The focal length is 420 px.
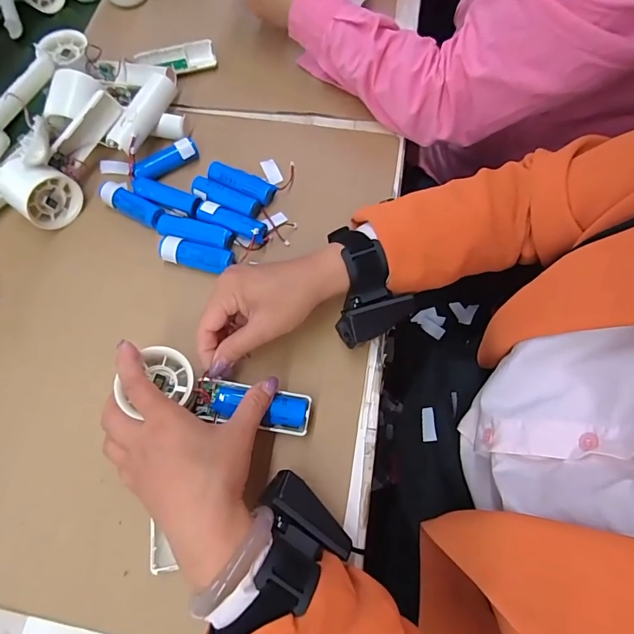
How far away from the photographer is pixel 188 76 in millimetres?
521

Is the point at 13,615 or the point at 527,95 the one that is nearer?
the point at 13,615

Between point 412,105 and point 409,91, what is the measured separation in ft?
0.04

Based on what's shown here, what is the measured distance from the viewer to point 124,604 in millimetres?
312

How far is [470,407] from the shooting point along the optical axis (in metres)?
0.39

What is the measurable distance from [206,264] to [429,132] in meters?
0.27

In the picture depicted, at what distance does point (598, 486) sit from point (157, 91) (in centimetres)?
50.9

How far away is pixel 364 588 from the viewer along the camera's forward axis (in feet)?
0.90

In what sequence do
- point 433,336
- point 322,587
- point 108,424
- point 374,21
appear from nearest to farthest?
point 322,587
point 108,424
point 374,21
point 433,336

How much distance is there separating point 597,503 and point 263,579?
19.3cm

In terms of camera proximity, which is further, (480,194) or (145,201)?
(145,201)

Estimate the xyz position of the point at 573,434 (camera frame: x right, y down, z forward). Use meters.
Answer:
(0.167, 0.077, 0.273)

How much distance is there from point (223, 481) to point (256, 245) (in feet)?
0.79

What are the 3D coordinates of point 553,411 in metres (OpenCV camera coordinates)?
(0.161, 0.064, 0.285)

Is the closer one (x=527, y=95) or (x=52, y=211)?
(x=527, y=95)

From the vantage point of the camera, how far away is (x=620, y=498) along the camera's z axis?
0.23 m

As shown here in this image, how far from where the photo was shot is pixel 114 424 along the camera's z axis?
12.20 inches

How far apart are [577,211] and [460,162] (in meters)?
0.29

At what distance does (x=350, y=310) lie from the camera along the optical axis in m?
0.35

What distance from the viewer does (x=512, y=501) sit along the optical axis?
0.910ft

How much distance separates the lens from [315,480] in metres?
0.34

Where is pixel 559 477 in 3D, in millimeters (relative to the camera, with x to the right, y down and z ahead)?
(155, 102, 268)

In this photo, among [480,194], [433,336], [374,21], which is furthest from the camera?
[433,336]
